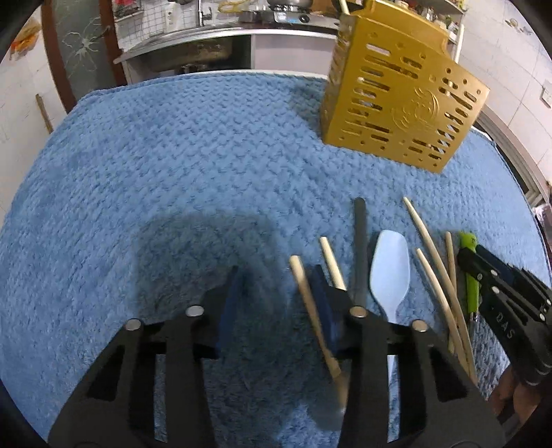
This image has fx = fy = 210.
Q1. From where this photo was taken, how far away is point (434, 283) (meters)?
A1. The depth is 0.122 m.

Q2. What's the depth to point (392, 216) (meters)?
A2. Depth: 0.155 m.

Q3. dist point (296, 186) to point (392, 216) (meters)?
A3. approx 0.082 m

Q4. Which is the more faraway one, point (371, 237) or point (272, 73)?
A4. Point (272, 73) lies farther out.

Q5. how far apart point (272, 73) and point (421, 250)
Report lengths in meters.
A5. My estimate is 0.317 m.

Q6. How far from the camera would you say point (421, 250) is (meters)?
A6. Roughly 0.141 m from the viewpoint.

